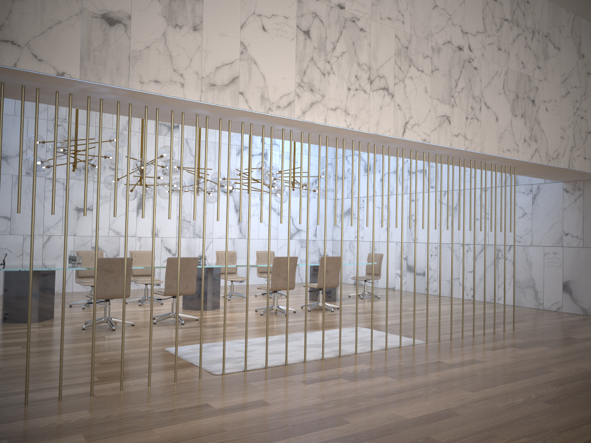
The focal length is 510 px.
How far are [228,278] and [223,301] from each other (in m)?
0.50

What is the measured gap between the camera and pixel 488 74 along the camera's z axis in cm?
688

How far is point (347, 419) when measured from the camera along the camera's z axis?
377cm

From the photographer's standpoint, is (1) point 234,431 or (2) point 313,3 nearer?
(1) point 234,431

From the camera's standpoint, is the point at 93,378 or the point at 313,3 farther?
the point at 313,3

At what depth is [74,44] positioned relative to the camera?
12.8 ft

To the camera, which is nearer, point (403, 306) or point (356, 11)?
point (356, 11)

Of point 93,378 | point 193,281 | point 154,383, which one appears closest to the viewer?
point 93,378

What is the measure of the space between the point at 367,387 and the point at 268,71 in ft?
10.1

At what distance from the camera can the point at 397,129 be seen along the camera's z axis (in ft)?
19.3

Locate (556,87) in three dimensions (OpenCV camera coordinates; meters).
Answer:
(4.00, -2.06, 7.86)

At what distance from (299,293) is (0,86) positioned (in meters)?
8.88

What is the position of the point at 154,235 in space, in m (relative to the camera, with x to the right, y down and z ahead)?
(-1.24, 0.12, 4.50)

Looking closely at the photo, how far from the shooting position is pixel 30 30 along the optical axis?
3726 mm

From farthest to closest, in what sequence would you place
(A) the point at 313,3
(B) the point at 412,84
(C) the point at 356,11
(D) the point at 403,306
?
(D) the point at 403,306 > (B) the point at 412,84 > (C) the point at 356,11 > (A) the point at 313,3

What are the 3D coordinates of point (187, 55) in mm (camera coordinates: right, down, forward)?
(-934, -1437, 4417)

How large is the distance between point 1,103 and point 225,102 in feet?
5.79

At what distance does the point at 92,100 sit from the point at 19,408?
2.58 metres

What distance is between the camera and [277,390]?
4421mm

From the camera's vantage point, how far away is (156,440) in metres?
3.29

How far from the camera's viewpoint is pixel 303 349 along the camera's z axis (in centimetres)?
596

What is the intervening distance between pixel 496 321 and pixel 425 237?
14.0ft

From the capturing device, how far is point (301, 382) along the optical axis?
470 cm
